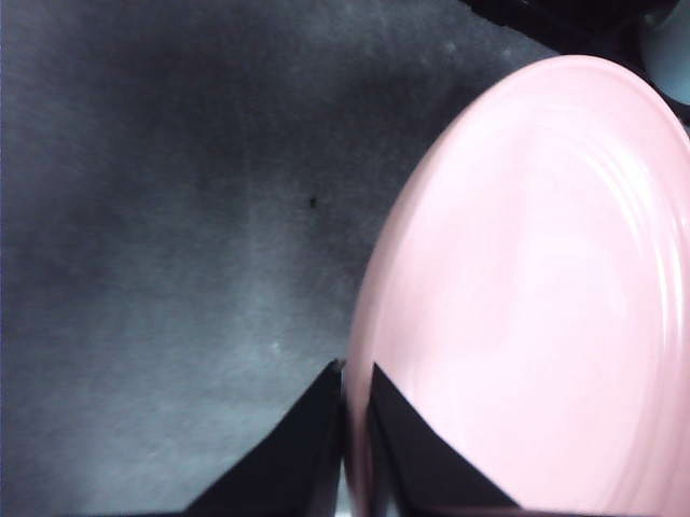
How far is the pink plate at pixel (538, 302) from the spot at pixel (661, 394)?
approximately 9.7cm
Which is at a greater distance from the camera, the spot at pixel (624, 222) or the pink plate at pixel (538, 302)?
the spot at pixel (624, 222)
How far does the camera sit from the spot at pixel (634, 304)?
approximately 20.3cm
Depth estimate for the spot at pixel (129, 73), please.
approximately 20.7cm
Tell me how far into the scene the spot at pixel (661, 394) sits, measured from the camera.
approximately 21.7cm
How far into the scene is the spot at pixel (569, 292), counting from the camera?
approximately 18.1cm
